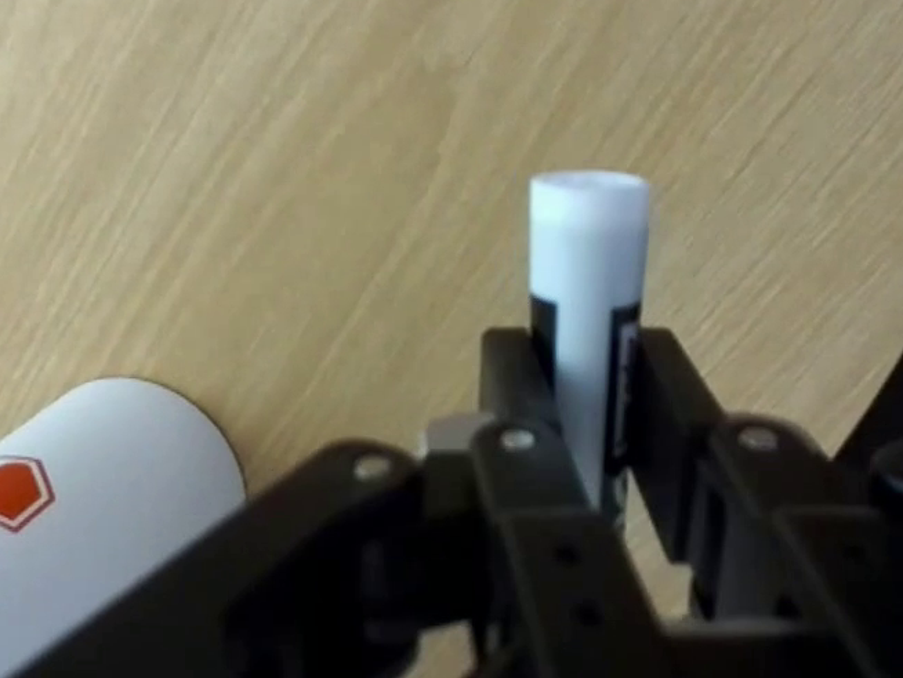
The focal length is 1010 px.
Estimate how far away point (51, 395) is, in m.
0.412
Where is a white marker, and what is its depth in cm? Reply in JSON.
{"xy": [588, 205], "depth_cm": 15.1}
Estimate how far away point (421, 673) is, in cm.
39.6
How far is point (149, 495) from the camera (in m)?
0.337
